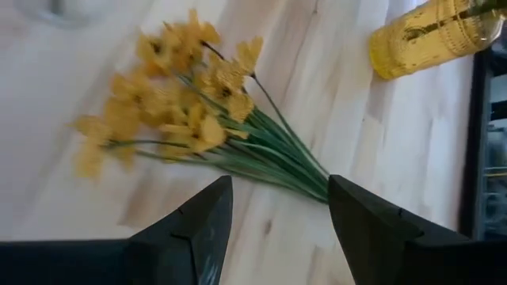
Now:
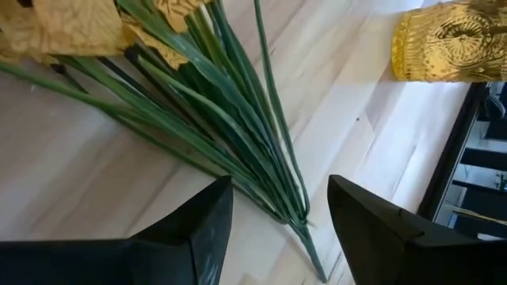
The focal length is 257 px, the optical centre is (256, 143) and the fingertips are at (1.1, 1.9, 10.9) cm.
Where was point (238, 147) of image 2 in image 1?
[282, 165]
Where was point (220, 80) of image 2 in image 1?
[262, 134]
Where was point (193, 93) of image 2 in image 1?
[252, 144]
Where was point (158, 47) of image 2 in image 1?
[236, 132]
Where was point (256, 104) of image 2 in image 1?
[284, 137]
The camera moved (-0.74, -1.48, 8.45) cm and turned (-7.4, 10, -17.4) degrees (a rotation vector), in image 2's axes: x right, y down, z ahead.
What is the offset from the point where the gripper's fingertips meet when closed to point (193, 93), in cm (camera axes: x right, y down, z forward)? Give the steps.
Same point in image 1: (252, 144)
Lens distortion: small
Without the rotation = (252, 144) rotated by (7.4, -10, 17.4) degrees = (212, 103)
Shift in x = 212 - 193 = 19 px
Pixels from centre = 212 - 256 = -44 px
Depth = (focal length * move right - pixels from centre * move ahead) / shift = (257 * (-0.74) - (-44) * 8.45) / 19 = (-190.18 - (-371.8)) / 19 = 181.62 / 19 = 9.6 cm
Right of the camera = (x - centre x) * depth / focal length = (193 - 256) * 9.6 / 257 = -2.4 cm
Down from the camera = (y - centre y) * depth / focal length = (93 - 143) * 9.6 / 257 = -1.9 cm
Offset = (right, down, depth) - fingertips = (-2.4, -1.9, 9.6) - (1.1, 1.9, 10.9) = (-3.5, -3.8, -1.3) cm
Between the fingers? no
